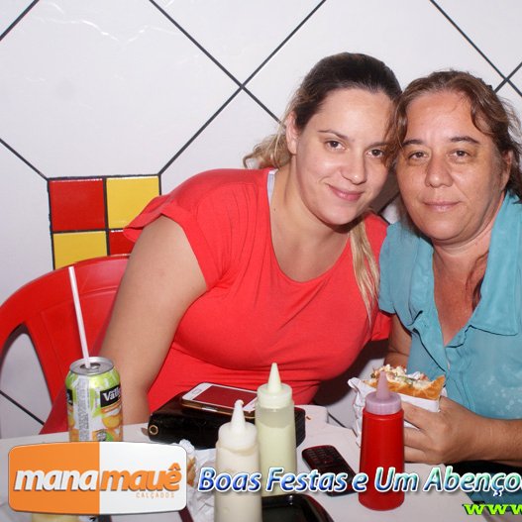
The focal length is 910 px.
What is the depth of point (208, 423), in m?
1.18
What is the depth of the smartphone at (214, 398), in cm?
125.1
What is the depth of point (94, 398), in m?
1.13
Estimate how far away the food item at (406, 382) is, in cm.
120.0
